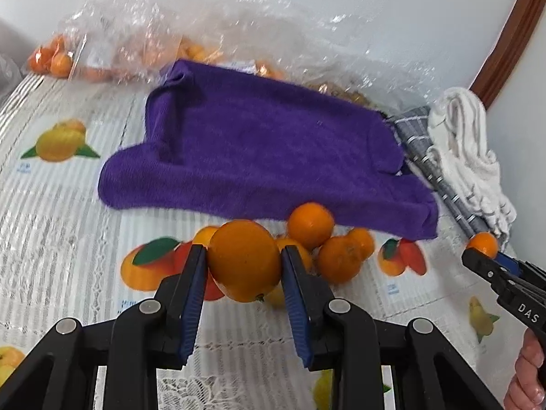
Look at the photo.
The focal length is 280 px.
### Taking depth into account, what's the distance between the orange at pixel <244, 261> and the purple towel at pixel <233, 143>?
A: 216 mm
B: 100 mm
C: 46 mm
A

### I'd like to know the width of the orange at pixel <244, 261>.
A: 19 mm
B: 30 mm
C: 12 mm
B

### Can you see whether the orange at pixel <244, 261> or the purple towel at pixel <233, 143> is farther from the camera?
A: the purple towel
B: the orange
A

